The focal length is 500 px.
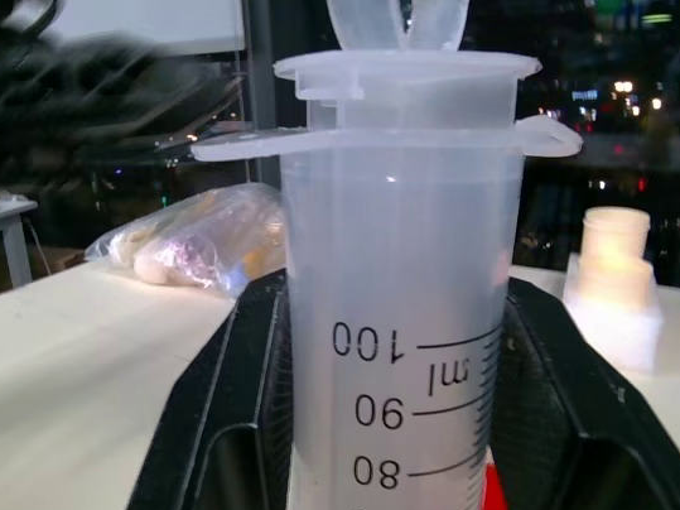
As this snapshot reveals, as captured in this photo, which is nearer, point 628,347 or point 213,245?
point 628,347

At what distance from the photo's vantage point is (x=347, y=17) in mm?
69

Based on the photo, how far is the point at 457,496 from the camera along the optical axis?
3.01 inches

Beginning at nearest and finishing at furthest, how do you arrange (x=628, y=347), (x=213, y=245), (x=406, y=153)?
(x=406, y=153) → (x=628, y=347) → (x=213, y=245)

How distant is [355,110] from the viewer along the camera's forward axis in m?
0.066

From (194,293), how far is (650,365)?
1.551 ft

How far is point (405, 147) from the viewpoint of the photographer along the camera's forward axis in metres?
0.064

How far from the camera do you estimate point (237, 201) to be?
0.705 meters

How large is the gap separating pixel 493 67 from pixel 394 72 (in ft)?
0.044

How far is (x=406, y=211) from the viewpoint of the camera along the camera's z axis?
2.53 inches

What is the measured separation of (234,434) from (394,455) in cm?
2.6

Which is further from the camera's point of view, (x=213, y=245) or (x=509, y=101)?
(x=213, y=245)

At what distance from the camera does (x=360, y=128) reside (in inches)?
2.60

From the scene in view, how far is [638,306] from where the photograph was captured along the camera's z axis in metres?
0.431

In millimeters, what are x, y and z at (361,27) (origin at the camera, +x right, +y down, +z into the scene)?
(3, -31, 69)

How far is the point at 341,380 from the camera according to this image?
7.0cm

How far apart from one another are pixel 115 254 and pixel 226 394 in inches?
26.18

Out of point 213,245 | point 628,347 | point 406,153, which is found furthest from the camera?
point 213,245

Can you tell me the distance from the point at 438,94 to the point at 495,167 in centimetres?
1.2

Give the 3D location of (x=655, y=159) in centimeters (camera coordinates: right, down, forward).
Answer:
(56.8, -17.2, 93.5)

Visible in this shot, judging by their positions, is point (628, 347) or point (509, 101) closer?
point (509, 101)

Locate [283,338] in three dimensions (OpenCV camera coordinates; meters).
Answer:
(-0.008, 0.012, 0.072)

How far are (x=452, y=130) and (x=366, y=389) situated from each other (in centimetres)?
3.6
